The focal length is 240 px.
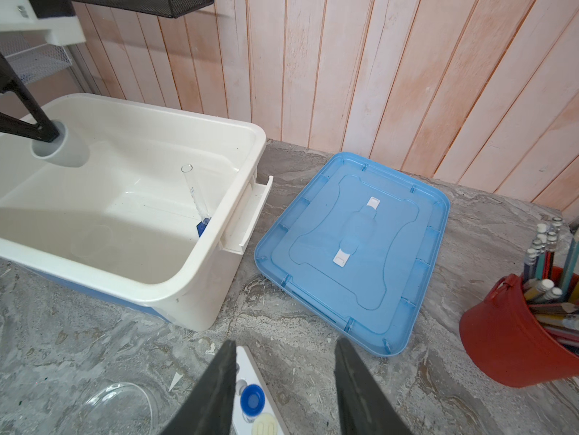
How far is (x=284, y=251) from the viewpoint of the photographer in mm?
399

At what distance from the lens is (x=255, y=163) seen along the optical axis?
272 mm

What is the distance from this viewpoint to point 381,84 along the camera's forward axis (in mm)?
444

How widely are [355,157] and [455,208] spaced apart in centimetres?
21.5

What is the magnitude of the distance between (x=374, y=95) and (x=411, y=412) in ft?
1.517

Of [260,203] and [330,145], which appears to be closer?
[260,203]

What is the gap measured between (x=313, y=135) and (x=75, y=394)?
0.555 m

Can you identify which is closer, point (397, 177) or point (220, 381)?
point (220, 381)

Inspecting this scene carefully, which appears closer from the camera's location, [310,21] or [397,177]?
[310,21]

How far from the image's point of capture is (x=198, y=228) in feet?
1.362

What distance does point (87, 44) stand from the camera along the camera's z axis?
589 millimetres

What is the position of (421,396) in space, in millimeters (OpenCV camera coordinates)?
(157, 199, 294)

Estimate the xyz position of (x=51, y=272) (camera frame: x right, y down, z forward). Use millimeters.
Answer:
(-190, 41, 190)

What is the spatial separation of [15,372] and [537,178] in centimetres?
85.8

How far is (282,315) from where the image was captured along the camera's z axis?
0.343 metres

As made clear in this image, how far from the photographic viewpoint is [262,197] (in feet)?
0.889

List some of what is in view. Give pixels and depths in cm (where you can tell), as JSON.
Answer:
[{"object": "blue-capped tube", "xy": [252, 399], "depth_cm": 15.2}, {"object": "white-capped tube", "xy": [262, 427]}]

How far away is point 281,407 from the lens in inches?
11.13
